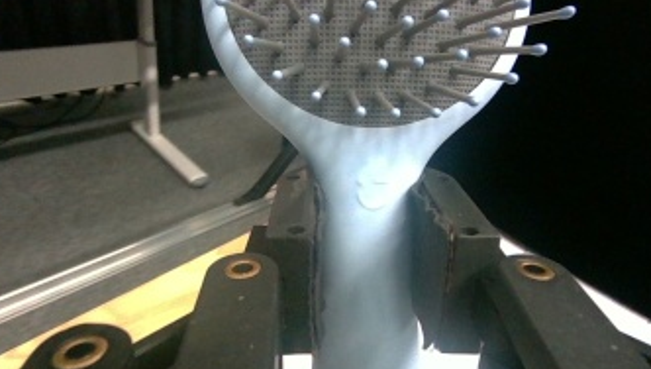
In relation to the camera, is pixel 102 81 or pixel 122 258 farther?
pixel 102 81

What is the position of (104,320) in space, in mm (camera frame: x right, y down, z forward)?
(-175, 108, 334)

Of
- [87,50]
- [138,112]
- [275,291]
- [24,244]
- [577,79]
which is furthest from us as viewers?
[138,112]

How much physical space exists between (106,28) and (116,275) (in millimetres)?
950

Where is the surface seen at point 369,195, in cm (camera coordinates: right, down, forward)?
(0.9, 0.2, 8.5)

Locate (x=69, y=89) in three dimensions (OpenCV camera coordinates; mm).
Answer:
(-877, -326, 1449)

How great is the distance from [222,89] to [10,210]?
48.65 inches

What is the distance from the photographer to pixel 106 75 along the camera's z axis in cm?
151.3

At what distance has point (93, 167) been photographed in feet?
4.997

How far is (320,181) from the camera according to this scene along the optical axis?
0.278 ft

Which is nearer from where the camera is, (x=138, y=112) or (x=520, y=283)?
(x=520, y=283)

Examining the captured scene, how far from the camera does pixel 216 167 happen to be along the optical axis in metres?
1.661

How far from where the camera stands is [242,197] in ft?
5.032

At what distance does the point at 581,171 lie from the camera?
48.0cm

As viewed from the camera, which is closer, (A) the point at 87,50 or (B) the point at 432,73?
(B) the point at 432,73

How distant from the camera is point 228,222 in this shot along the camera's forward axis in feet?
4.642

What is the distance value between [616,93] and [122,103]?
198.7 cm

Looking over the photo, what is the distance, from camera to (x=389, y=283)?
0.091 m

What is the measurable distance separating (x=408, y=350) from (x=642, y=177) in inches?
18.52

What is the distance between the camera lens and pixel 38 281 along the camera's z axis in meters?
1.091

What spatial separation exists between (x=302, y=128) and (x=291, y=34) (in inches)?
0.69

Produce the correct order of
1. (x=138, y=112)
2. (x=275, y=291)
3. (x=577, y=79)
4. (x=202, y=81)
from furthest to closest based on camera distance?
(x=202, y=81) → (x=138, y=112) → (x=577, y=79) → (x=275, y=291)

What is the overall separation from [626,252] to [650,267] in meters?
0.026
